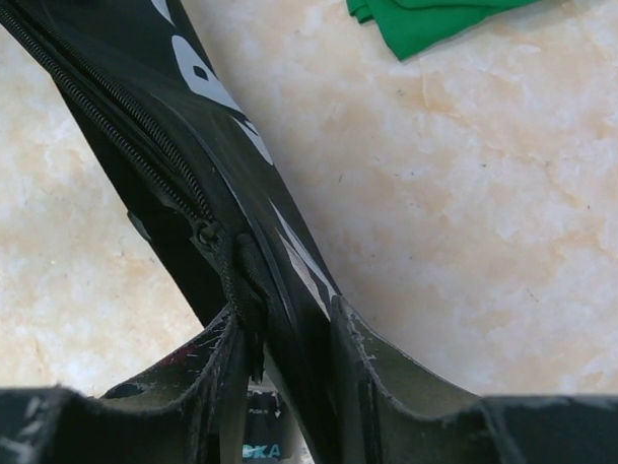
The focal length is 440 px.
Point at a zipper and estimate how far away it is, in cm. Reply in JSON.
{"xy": [194, 205], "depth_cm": 14.3}
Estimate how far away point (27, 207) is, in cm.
38.5
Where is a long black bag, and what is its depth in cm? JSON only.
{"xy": [298, 334], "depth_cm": 13.7}
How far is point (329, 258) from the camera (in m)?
0.349
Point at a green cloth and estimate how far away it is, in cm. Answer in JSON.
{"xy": [418, 22], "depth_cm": 33.8}
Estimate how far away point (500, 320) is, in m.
0.330
